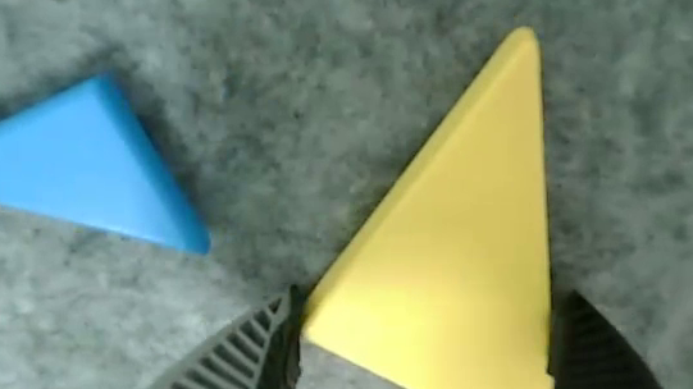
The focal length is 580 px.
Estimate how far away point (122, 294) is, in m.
0.110
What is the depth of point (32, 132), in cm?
9.0
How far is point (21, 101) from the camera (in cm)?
9.3
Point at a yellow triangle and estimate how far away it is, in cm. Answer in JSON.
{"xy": [434, 298], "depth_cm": 10.9}
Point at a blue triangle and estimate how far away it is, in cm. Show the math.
Position in the image: (72, 158)
Edges: (78, 222), (113, 82)
Size in pixels = sqrt((113 - 78)^2 + (222 - 82)^2) = 144 px
True size: about 2.4 cm
Depth = focal length * true size / size in pixels = 580 * 2.4 / 144 = 9.7 cm
